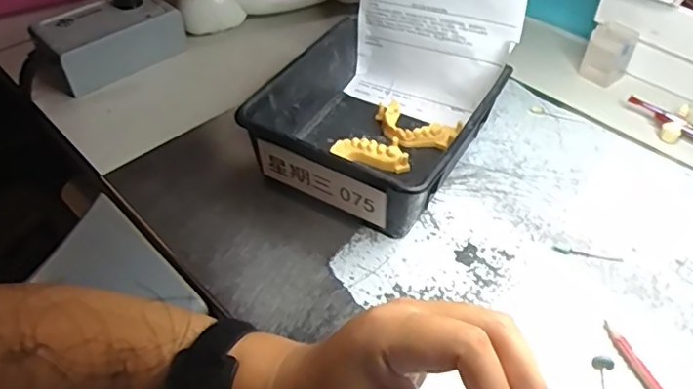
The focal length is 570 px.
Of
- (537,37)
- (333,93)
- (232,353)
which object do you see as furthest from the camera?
(537,37)

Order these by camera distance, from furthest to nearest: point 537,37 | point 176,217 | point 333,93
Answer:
1. point 537,37
2. point 333,93
3. point 176,217

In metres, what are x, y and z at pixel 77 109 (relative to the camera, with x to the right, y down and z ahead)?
(-0.265, -0.083, 0.557)

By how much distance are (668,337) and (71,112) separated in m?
0.538

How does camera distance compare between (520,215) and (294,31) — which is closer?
(520,215)

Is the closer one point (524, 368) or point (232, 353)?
point (524, 368)

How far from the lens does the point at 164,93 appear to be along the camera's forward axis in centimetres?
61.7

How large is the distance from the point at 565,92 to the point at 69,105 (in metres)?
0.484

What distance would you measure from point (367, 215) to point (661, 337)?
208mm

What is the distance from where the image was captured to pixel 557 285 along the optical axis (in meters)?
0.405

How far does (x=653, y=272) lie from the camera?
414 millimetres

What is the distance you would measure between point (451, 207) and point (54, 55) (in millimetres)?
386

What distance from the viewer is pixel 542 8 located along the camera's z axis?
2.156 feet

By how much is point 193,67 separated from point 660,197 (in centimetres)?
47.4

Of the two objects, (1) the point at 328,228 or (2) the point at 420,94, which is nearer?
(1) the point at 328,228

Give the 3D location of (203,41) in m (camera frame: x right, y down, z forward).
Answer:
(-0.158, -0.169, 0.628)

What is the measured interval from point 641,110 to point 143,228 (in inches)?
17.68

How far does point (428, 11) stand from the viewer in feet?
1.647

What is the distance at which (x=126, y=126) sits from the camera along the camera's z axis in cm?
60.3

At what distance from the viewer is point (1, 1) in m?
0.608

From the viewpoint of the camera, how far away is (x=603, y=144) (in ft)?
1.676

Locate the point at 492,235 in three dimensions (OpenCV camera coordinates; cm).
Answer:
(11.0, 3.1, 43.8)

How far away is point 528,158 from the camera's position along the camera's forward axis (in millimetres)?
497
